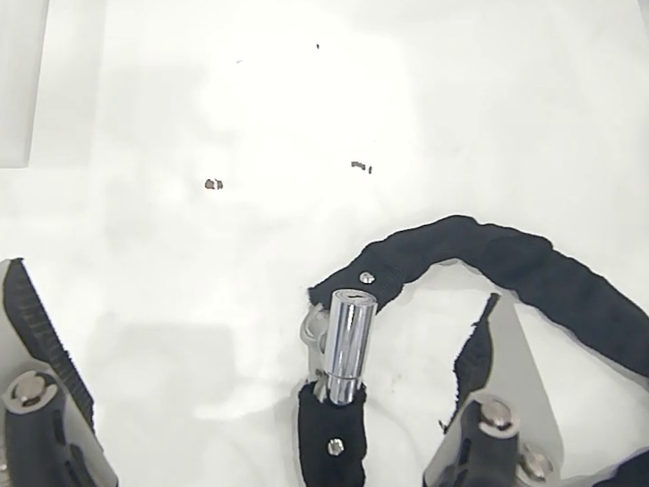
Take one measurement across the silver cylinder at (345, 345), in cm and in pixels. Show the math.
Real span ≈ 4.9 cm
Opposite edges: (334, 403), (356, 290)
Span in the image = √((356 - 334)² + (403 - 290)²) = 115 px
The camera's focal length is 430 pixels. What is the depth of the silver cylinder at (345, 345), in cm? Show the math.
Distance from the camera = focal length · real span / span in the image = 430 · 4.9 / 115 = 18.3 cm
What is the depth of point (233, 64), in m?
0.240
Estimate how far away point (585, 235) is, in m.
0.237
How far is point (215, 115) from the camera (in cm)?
23.3
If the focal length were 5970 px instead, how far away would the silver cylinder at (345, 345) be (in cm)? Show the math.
Distance from the camera = focal length · real span / span in the image = 5970 · 4.9 / 115 = 254.4 cm
